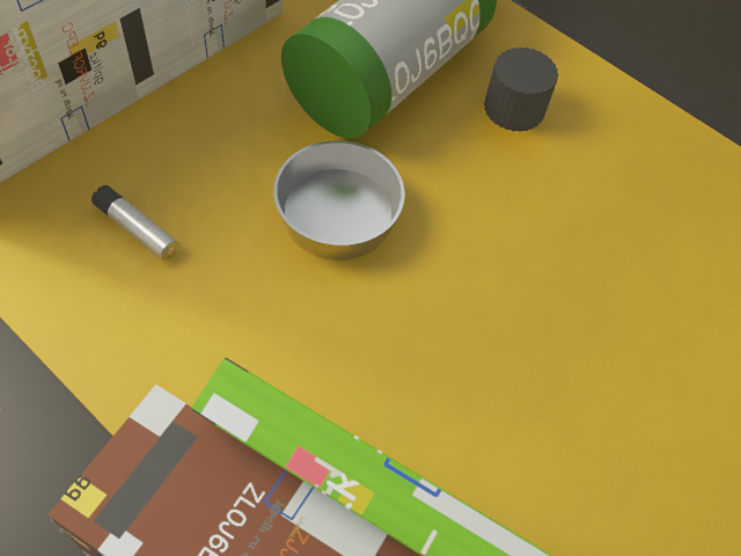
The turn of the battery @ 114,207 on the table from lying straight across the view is 40 degrees.
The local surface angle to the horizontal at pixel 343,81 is 90 degrees.
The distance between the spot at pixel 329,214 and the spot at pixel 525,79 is 4 inches.
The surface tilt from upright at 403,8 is 70 degrees.
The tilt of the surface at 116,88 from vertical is 0 degrees.
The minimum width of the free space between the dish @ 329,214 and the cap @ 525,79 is 3 inches.
